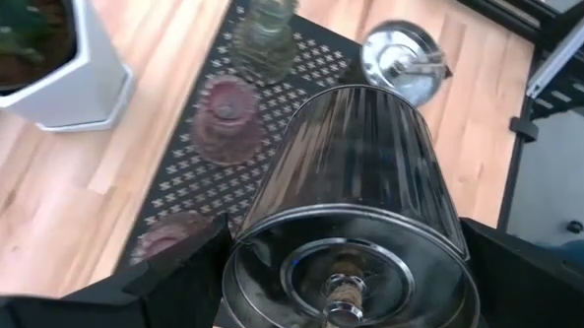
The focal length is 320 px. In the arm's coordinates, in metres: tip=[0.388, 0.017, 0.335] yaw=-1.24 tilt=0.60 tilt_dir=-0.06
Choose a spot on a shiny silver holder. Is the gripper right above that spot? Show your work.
Shiny silver holder: at (350, 198)
Going straight down, the gripper lands at: (347, 235)
Gap right in the image ≈ -0.011 m
Gap up in the image ≈ 0.008 m
Image right, in the arm's axes = (cos(yaw), sin(yaw)) = (cos(-1.24), sin(-1.24)) = (0.325, -0.946)
Image up, in the arm's axes = (-sin(yaw), cos(yaw)) = (0.946, 0.325)
Move = gap right * image right + gap up * image up = -0.011 * (0.325, -0.946) + 0.008 * (0.946, 0.325) = (0.004, 0.013) m
Target = tip + move = (0.388, 0.017) + (0.004, 0.013) = (0.392, 0.030) m
Distance to move = sqrt(0.004^2 + 0.013^2) = 0.014 m
Lined up (within 0.02 m)? 0.014 < 0.02, so yes
